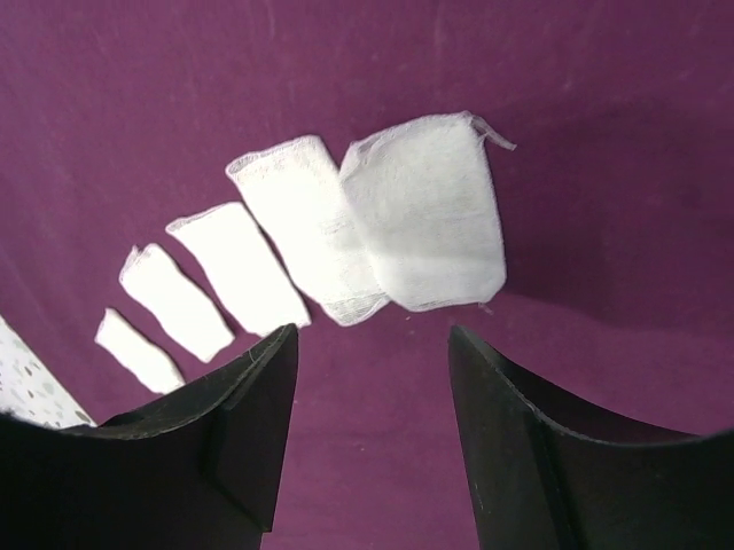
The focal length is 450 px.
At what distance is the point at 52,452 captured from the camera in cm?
4.2

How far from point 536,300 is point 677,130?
0.215 ft

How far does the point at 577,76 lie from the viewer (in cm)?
11.6

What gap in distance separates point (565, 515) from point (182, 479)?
2.11 inches

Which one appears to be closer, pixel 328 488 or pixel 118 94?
pixel 118 94

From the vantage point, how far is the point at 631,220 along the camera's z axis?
0.129 metres

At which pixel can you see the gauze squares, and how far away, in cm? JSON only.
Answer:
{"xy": [379, 228], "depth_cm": 16.5}

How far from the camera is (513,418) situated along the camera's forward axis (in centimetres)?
8.2

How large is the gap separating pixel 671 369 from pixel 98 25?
0.787 ft

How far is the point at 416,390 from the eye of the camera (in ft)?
0.672

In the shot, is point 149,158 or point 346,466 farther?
point 346,466

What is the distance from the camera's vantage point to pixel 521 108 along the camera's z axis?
0.414 ft

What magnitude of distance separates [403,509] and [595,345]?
0.554 ft

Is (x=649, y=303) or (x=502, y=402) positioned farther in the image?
(x=649, y=303)

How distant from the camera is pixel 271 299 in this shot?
0.698 ft

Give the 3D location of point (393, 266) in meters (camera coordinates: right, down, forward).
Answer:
(0.007, -0.006, 0.172)

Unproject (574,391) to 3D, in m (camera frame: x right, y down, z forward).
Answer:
(0.074, 0.041, 0.169)

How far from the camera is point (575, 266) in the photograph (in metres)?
0.144
